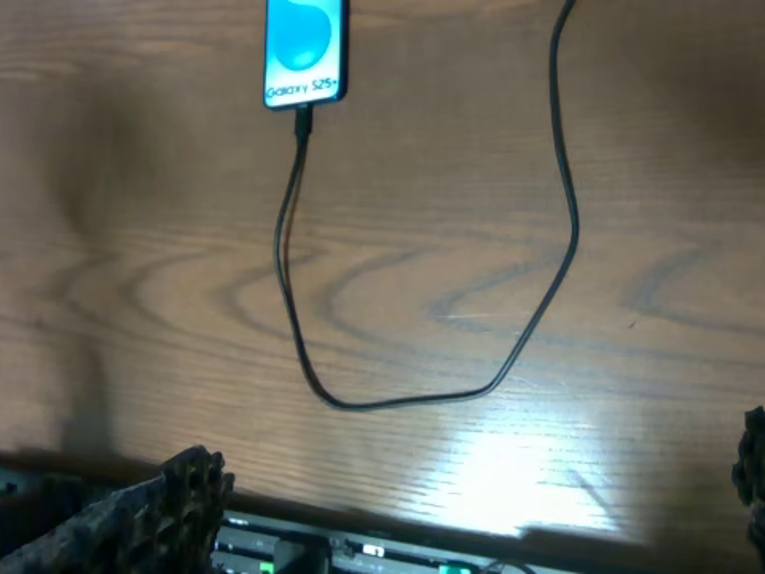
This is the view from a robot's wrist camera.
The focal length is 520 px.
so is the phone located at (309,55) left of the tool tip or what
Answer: yes
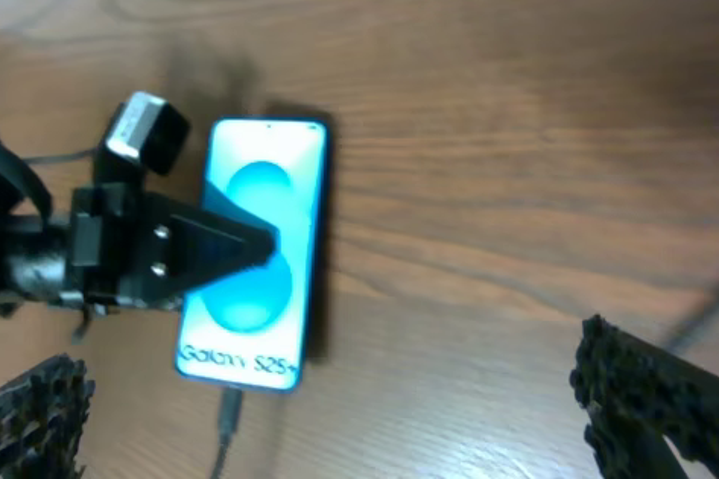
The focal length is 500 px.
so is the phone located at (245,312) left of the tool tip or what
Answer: yes
